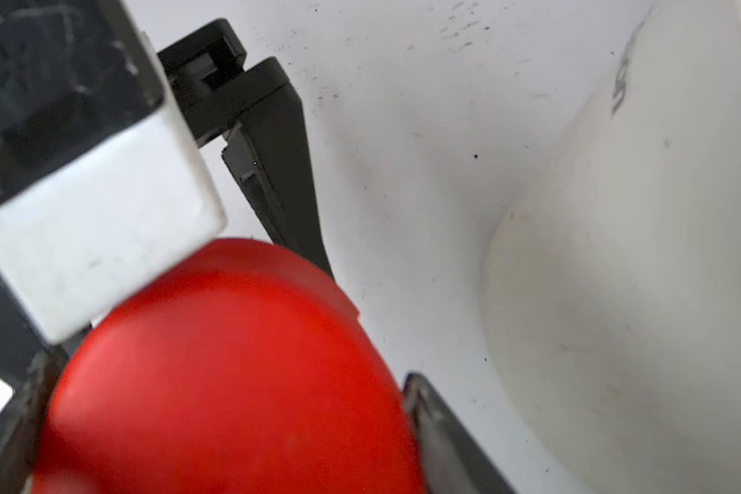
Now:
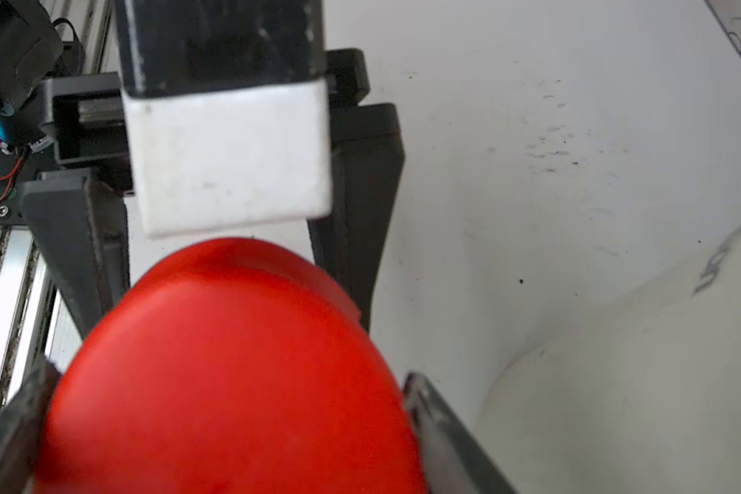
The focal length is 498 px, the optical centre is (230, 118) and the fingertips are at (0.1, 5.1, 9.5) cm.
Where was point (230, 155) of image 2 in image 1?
[104, 223]
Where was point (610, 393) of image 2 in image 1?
[576, 233]
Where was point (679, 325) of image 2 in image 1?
[613, 147]
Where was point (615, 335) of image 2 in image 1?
[564, 177]
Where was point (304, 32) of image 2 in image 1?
[125, 68]
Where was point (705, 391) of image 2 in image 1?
[650, 202]
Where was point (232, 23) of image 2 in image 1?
[44, 94]
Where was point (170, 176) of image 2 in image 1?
[49, 276]
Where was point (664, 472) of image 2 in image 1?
[640, 288]
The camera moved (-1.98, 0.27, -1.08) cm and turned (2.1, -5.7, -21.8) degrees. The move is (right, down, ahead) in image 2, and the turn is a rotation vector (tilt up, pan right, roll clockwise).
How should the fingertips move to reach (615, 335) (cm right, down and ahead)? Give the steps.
In image 1: (564, 177)
Lens distortion: small
Corrected for the turn = (564, 177) rotated by (-2.1, 5.7, 21.8) degrees = (589, 340)
Shift in x = 589 - 615 = -26 px
Pixels from centre = 589 - 230 = 359 px
Depth = (focal length × move right - pixels from centre × move ahead) / shift = (498 × (-1.98) - 359 × (-1.08)) / (-26) = (-986.04 - (-387.72)) / (-26) = -598.32 / (-26) = 23.0 cm
Right of the camera ≈ 17.8 cm
Down from the camera ≈ 9.4 cm
Offset = (right, down, depth) - fingertips = (17.8, 9.4, 23.0) - (0.1, 5.1, 9.5) = (17.7, 4.3, 13.5) cm
If I closed now, would that point be between the fingertips? no
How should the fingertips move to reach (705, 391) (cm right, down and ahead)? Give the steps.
In image 1: (650, 202)
Lens distortion: small
Corrected for the turn = (650, 202) rotated by (-2.1, 5.7, 21.8) degrees = (674, 406)
Shift in x = 674 - 705 = -31 px
Pixels from centre = 674 - 230 = 444 px
Depth = (focal length × move right - pixels from centre × move ahead) / shift = (498 × (-1.98) - 444 × (-1.08)) / (-31) = (-986.04 - (-479.52)) / (-31) = -506.52 / (-31) = 16.3 cm
Right of the camera ≈ 15.6 cm
Down from the camera ≈ 8.4 cm
Offset = (right, down, depth) - fingertips = (15.6, 8.4, 16.3) - (0.1, 5.1, 9.5) = (15.5, 3.3, 6.8) cm
If I closed now, would that point be between the fingertips? no
